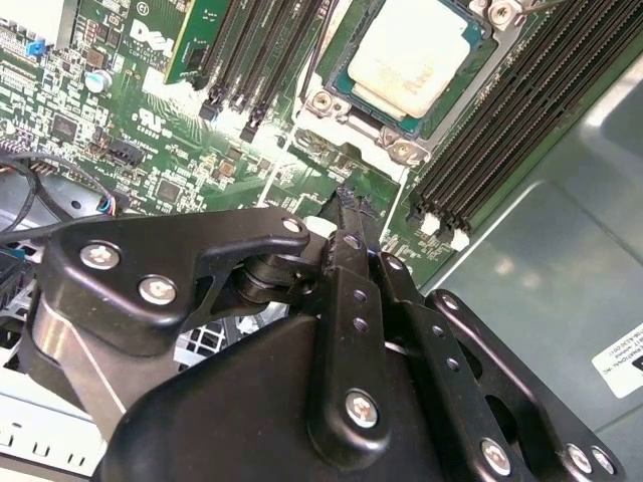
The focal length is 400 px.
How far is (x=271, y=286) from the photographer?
0.361 ft

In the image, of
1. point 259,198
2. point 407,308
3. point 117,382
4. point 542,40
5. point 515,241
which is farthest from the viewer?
point 259,198

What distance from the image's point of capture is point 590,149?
18.3 centimetres

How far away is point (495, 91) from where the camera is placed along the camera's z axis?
186 mm

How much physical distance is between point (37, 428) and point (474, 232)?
0.852 feet

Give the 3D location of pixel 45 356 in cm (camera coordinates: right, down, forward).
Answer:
(-5.0, 2.1, 7.1)

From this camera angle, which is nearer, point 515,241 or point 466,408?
point 466,408

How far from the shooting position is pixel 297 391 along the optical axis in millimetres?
68

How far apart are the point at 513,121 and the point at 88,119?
0.693 ft

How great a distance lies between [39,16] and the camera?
0.544 ft

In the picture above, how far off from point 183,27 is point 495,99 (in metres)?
0.14

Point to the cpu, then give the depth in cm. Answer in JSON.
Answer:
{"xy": [412, 60], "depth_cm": 17.4}

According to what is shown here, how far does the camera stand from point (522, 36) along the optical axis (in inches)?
6.85

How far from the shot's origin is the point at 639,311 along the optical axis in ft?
0.44

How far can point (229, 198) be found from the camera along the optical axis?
0.22 meters

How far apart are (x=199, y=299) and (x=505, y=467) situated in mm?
70

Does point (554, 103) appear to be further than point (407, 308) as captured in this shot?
Yes

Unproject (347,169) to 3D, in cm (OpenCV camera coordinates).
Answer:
(1.5, -3.7, 21.1)
